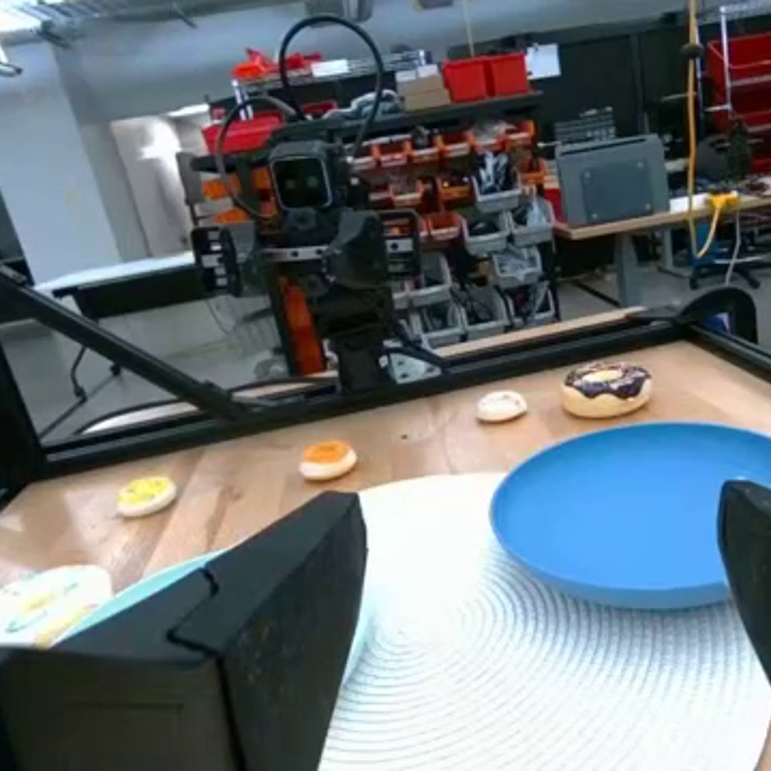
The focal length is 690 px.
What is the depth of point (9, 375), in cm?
69.2
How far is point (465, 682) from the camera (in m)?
0.335
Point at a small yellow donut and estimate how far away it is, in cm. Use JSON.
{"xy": [330, 459], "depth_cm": 60.3}
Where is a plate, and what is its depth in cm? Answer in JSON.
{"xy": [607, 504], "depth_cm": 45.0}
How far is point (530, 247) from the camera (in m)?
2.373
